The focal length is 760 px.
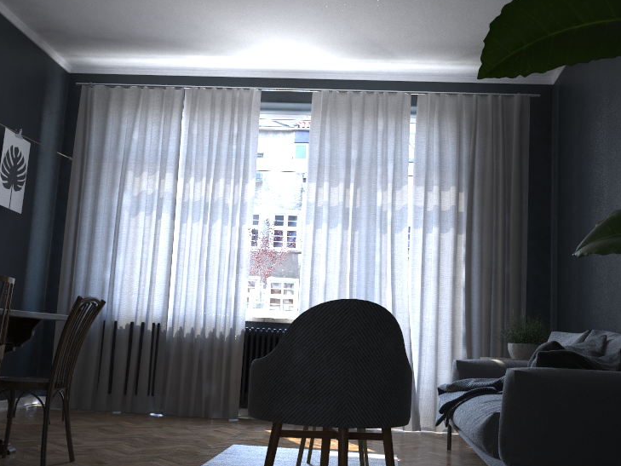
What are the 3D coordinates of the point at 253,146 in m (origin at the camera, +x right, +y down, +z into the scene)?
(-0.49, -0.74, 6.44)

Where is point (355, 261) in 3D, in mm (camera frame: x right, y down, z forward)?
(369, 229, 6161)

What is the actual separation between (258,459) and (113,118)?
11.8ft

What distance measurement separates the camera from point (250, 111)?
6.43m

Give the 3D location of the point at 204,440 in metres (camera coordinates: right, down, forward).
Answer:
(-0.67, 1.32, 4.82)

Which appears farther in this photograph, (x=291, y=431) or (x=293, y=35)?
(x=293, y=35)

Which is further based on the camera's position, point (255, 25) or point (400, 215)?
point (400, 215)

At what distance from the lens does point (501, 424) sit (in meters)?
2.89

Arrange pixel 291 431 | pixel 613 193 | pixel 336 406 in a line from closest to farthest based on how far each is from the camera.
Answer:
1. pixel 336 406
2. pixel 291 431
3. pixel 613 193

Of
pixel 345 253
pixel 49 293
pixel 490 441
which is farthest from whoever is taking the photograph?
pixel 49 293

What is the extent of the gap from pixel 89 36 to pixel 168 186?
1.37 meters

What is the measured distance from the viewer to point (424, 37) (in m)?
5.77

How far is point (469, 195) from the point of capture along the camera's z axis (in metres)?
6.16

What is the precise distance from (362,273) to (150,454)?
258 cm

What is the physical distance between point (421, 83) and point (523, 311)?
6.99 ft

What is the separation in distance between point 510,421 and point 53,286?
480 cm

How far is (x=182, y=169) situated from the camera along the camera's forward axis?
21.2ft

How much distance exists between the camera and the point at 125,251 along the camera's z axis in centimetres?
641

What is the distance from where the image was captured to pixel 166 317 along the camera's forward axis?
6.26 meters

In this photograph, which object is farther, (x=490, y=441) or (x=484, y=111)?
(x=484, y=111)

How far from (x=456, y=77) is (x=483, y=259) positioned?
162cm

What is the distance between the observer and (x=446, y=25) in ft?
18.1

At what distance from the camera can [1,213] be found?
19.0 feet
